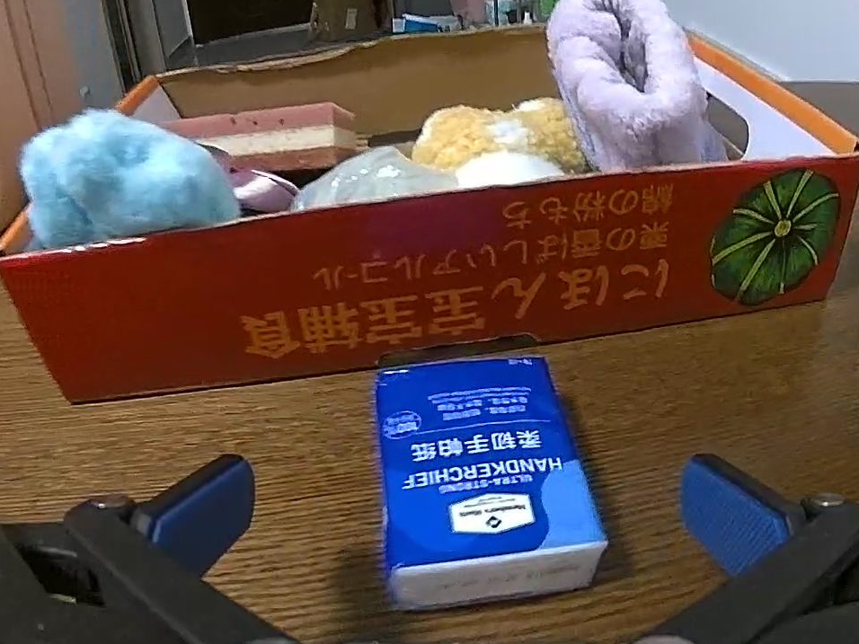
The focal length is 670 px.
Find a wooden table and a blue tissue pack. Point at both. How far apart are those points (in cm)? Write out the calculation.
Wooden table: at (791, 321), depth: about 25.2 cm
Blue tissue pack: at (482, 486), depth: about 16.4 cm
Offset in the image plane: about 13.3 cm
Depth offset = 25.2 - 16.4 = 8.8 cm
Total distance = sqrt(offset in the image plane^2 + depth offset^2) = sqrt(13.3^2 + 8.8^2) = 15.9 cm
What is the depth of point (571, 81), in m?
0.240
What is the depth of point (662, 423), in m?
0.214
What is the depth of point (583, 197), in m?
0.212
